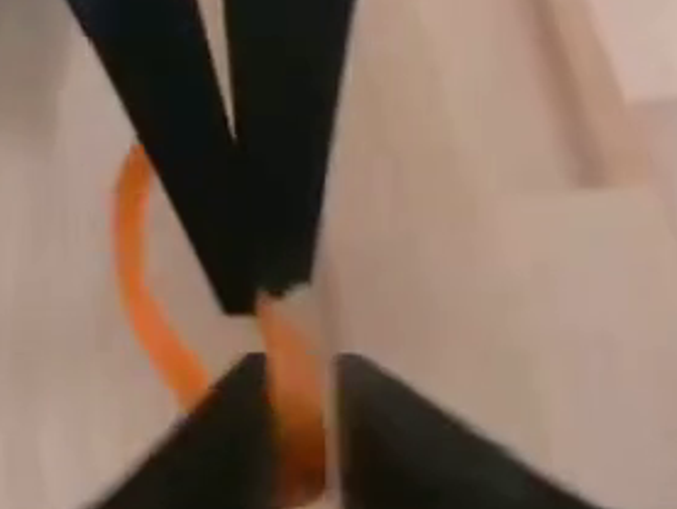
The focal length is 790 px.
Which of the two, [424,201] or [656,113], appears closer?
[424,201]

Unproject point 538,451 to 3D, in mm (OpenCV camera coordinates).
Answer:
(46, 46, 193)

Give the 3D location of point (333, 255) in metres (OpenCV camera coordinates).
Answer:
(-0.002, 0.000, 0.203)

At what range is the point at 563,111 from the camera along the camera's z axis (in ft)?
0.759

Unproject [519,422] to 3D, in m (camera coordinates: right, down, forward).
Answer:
(0.042, 0.040, 0.195)

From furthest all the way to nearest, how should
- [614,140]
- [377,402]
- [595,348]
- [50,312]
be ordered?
[614,140], [595,348], [50,312], [377,402]

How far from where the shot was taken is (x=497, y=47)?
0.774 feet

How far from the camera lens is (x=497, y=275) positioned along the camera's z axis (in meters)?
0.209

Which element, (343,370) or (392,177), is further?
(392,177)

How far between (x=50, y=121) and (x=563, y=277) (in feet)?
0.459

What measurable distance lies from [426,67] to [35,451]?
14.6cm

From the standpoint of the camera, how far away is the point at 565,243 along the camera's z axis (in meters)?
0.216

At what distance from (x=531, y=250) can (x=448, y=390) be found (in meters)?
0.044

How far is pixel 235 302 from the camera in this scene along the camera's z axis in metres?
0.092

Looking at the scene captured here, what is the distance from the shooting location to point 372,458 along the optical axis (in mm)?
89

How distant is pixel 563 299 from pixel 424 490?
144 mm

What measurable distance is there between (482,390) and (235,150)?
12.9cm

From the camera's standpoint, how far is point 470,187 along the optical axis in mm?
217

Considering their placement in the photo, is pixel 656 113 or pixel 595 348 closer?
pixel 595 348

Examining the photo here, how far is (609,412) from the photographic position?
0.657 ft

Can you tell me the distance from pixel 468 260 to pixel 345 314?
36 mm

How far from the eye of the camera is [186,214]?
86mm

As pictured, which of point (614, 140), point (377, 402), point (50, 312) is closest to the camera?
point (377, 402)
